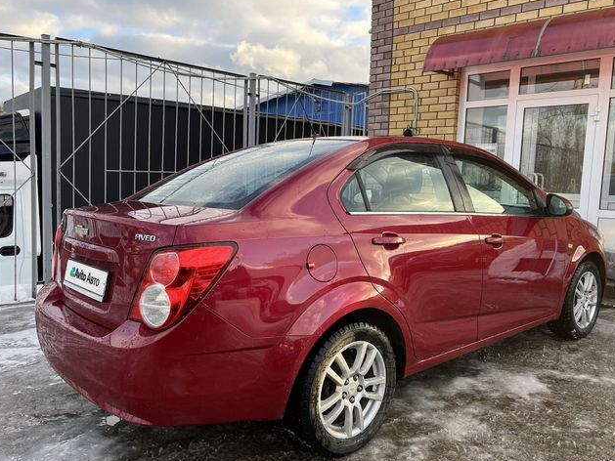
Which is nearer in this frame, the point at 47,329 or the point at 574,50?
the point at 47,329

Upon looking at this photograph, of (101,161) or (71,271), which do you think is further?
(101,161)

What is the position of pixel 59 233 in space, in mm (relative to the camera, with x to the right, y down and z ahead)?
(-1294, 18, 2895)

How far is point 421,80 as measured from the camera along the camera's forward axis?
744cm

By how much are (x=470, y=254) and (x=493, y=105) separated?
4.51 meters

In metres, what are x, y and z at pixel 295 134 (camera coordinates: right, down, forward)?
(-0.20, -1.70, 9.71)

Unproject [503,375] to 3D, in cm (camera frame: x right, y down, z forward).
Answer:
(128, 95, 354)

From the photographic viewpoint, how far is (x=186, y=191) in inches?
113

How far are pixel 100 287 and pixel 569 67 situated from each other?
5939mm

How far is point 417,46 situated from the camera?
7.45 meters

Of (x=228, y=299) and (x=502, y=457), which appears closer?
(x=228, y=299)

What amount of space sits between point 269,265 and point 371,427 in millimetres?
998

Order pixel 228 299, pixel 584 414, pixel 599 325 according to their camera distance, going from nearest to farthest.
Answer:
1. pixel 228 299
2. pixel 584 414
3. pixel 599 325

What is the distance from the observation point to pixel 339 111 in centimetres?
1199

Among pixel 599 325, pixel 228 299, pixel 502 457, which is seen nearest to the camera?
pixel 228 299

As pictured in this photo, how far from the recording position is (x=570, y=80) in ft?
20.7

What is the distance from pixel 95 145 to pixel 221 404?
607cm

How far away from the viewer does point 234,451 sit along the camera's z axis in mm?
2605

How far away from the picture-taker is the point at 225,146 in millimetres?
8276

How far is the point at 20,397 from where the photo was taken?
3.20m

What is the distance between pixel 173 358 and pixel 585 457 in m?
1.94

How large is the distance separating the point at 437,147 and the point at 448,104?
168 inches

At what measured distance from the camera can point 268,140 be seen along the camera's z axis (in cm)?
913
